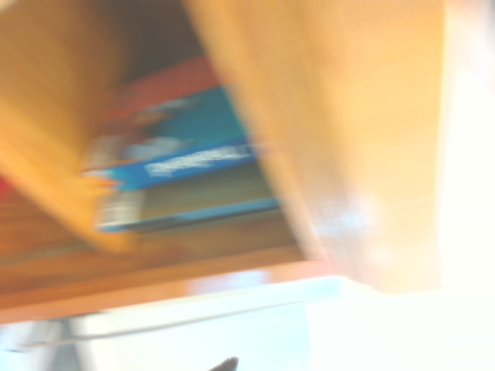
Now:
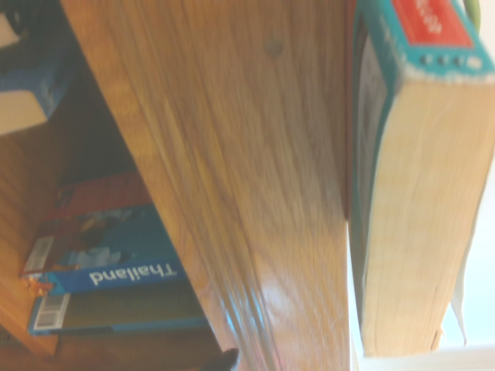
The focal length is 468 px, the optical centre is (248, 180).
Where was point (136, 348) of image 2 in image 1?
[213, 239]
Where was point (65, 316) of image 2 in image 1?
[138, 210]
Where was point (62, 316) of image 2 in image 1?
[134, 212]
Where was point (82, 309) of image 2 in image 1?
[152, 203]
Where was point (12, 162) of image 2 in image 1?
[57, 57]
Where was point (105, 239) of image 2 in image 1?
[164, 129]
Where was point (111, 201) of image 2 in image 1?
[166, 92]
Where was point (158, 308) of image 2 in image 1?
[229, 193]
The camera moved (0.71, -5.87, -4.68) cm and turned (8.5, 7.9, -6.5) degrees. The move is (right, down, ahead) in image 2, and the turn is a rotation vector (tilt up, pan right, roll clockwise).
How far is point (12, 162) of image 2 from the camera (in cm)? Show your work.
In image 1: (57, 57)
Lens distortion: small
Without the rotation = (57, 57) rotated by (-8.5, -7.9, 6.5) degrees = (-3, 98)
Disparity in y = 98 - 162 = -64 px
Pixels from centre = 98 - 180 = -82 px
Depth = (focal length * move down - pixels from centre * move ahead) / disparity = (468 * (-5.87) - (-82) * (-4.68)) / (-64) = (-2747.16 - 383.76) / (-64) = -3130.92 / (-64) = 48.9 cm
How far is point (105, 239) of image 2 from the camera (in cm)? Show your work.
In image 1: (164, 129)
Lens distortion: small
Without the rotation = (164, 129) rotated by (-8.5, -7.9, 6.5) degrees = (99, 185)
Disparity in y = 185 - 239 = -54 px
Pixels from centre = 185 - 180 = 5 px
Depth = (focal length * move down - pixels from centre * move ahead) / disparity = (468 * (-5.87) - 5 * (-4.68)) / (-54) = (-2747.16 - (-23.4)) / (-54) = -2723.76 / (-54) = 50.4 cm
